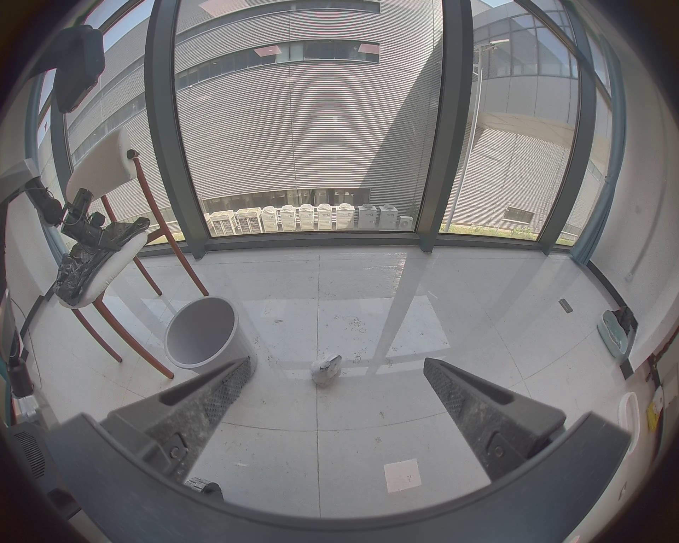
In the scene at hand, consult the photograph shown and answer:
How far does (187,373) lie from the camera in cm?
50.0

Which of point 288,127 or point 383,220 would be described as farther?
point 383,220

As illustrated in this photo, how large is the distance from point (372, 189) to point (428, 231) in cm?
42.3

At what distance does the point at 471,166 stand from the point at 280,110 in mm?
1149

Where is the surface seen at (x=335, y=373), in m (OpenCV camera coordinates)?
(-0.014, 0.332, 0.560)

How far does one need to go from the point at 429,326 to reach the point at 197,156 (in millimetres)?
1489

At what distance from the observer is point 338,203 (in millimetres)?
1045

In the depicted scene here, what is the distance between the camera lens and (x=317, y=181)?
3.135 feet

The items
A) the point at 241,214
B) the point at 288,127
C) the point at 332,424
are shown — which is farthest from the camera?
the point at 241,214

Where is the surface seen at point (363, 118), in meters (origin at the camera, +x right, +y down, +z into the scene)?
(0.119, -0.787, 0.755)

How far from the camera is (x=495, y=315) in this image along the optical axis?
72.2cm

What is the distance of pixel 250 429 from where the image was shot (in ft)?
1.330

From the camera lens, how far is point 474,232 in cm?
120.0

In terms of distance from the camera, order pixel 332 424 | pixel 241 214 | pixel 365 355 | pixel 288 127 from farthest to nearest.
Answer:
pixel 241 214 > pixel 288 127 > pixel 365 355 > pixel 332 424

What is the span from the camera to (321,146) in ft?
2.747

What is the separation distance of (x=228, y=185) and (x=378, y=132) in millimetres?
890

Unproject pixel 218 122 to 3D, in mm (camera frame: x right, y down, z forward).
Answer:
(-647, -800, 683)

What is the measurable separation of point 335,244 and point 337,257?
0.385 feet

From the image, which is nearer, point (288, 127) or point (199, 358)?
point (199, 358)

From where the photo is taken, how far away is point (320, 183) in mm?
963

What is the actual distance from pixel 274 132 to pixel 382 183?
65.2cm

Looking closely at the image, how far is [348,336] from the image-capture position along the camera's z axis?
669mm

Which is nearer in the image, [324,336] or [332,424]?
[332,424]
